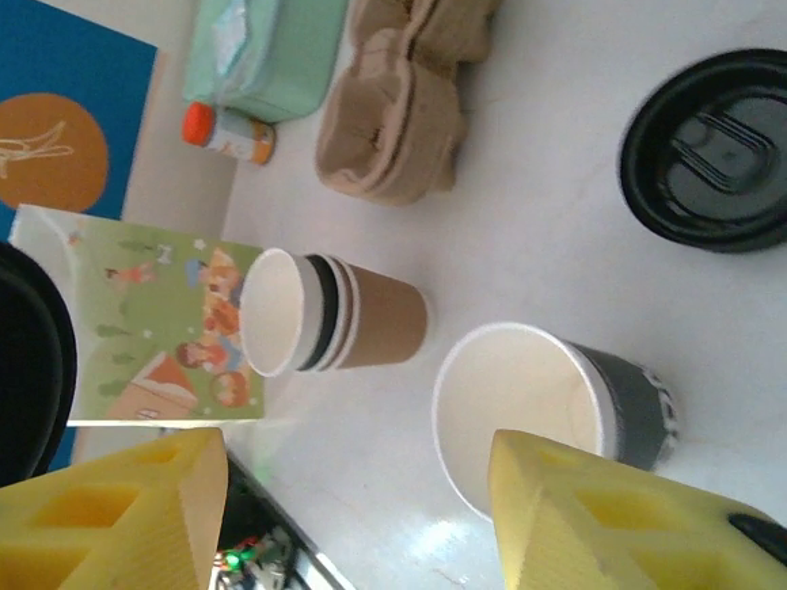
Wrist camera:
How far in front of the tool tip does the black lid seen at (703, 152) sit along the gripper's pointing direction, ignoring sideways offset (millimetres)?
About 187 mm along the axis.
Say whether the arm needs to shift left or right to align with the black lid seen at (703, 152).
Right, that's it.
